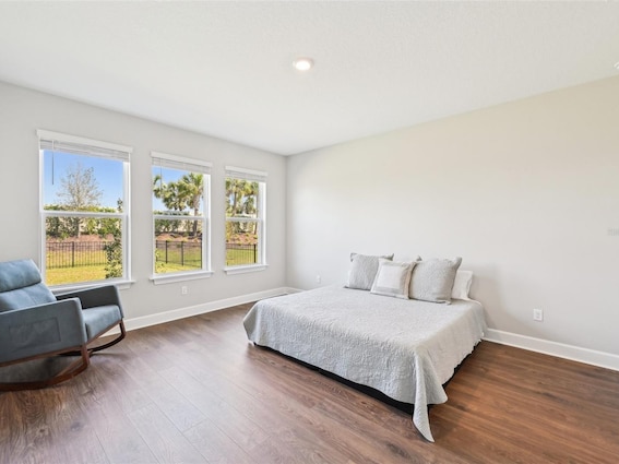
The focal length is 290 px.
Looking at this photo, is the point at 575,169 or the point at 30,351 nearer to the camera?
the point at 30,351

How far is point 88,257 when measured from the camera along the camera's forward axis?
10.4 ft

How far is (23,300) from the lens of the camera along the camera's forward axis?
2296 mm

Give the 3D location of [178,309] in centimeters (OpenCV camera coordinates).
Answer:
(-174, 103, 383)

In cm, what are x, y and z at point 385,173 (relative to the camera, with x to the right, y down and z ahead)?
(104, -81, 411)

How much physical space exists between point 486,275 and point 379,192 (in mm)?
1654

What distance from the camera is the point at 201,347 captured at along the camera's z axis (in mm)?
2915

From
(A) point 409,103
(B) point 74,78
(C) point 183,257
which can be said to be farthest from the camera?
(C) point 183,257

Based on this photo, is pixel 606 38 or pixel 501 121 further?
pixel 501 121

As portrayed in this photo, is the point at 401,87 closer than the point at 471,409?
No

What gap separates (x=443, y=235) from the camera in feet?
11.9

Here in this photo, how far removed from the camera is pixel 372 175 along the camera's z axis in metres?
4.25

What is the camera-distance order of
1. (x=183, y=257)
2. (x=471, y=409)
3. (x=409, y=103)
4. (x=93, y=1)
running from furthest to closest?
(x=183, y=257)
(x=409, y=103)
(x=471, y=409)
(x=93, y=1)

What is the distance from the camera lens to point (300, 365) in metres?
2.64

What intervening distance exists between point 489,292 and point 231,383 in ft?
9.23

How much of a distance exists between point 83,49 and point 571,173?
4.30 m

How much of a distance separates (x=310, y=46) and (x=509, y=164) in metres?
2.43

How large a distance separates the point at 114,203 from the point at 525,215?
4487mm

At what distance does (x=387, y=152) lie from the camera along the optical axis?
13.5 ft

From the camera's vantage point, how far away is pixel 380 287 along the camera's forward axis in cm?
335

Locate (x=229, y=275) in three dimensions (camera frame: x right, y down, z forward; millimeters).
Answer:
(-1232, 671, 4477)

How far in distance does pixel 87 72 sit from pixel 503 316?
4.63 meters

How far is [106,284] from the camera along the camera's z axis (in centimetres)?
326
